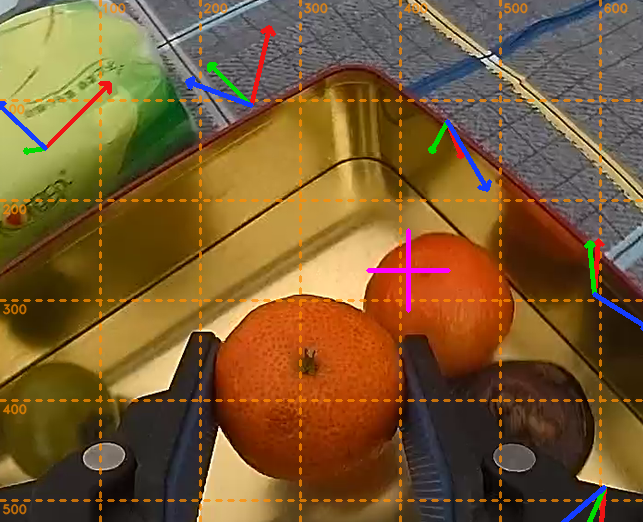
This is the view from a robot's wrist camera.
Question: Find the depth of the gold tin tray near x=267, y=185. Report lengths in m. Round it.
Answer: 0.19 m.

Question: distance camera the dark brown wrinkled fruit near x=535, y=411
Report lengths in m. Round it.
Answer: 0.13 m.

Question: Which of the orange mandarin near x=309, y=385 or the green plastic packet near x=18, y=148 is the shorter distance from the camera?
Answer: The orange mandarin.

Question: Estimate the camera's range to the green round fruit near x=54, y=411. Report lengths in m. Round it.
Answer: 0.14 m.

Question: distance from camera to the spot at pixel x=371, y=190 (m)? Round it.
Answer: 0.20 m.

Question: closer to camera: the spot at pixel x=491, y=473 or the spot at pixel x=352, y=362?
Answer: The spot at pixel x=491, y=473.

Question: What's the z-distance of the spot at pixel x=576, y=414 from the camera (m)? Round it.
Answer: 0.13 m.

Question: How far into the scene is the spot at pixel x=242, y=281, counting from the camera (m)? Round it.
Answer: 0.19 m.

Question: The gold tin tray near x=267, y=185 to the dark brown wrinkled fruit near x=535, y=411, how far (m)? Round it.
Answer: 0.11 m.

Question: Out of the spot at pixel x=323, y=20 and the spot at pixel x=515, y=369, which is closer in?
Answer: The spot at pixel x=515, y=369.

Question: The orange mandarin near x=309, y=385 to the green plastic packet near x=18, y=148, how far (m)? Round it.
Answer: 0.13 m.

